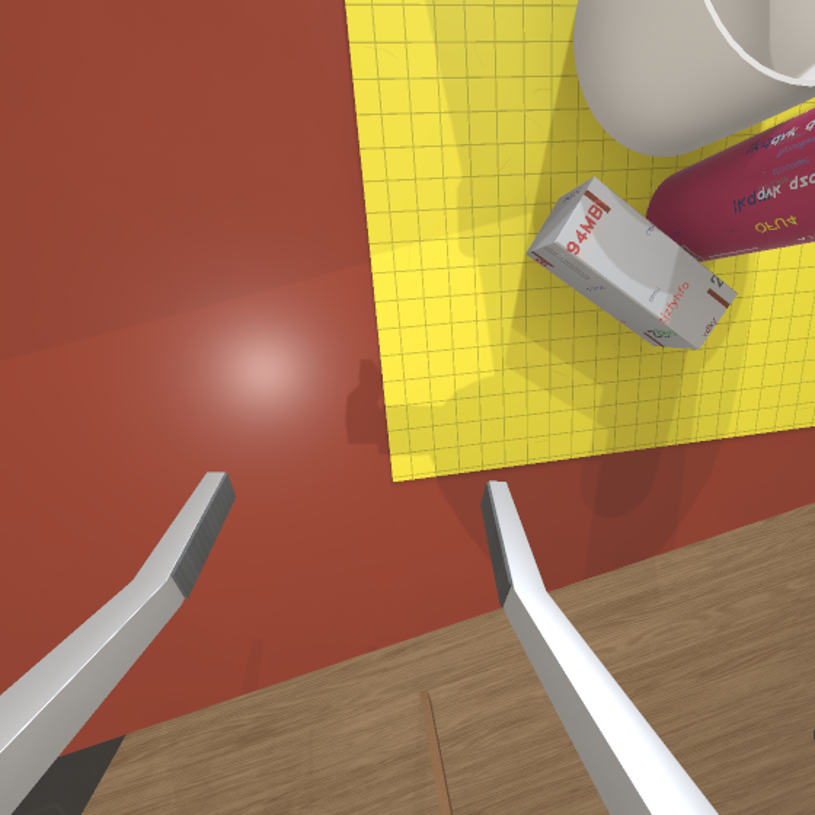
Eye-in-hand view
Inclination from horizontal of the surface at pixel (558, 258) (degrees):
90
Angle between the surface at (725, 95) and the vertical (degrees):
2
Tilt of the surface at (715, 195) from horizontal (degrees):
90
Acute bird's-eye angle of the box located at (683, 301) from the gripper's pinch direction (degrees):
28
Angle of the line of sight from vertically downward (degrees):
15
